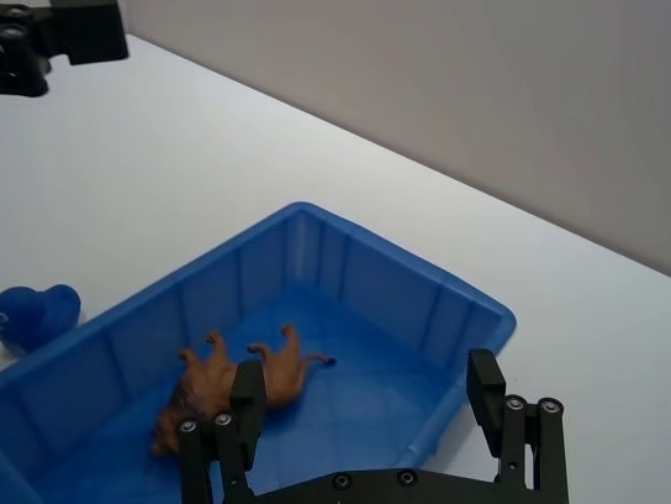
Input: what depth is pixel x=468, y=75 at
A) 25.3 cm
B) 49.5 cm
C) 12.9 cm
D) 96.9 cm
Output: B
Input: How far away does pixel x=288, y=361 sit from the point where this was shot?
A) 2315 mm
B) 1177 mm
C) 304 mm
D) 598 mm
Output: C
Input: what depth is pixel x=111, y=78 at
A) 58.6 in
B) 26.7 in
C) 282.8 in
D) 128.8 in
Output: B
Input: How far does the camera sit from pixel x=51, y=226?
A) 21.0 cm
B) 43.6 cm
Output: B
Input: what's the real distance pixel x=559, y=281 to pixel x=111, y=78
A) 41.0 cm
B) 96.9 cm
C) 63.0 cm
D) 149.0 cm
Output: C
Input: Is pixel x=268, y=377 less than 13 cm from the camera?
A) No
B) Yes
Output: A
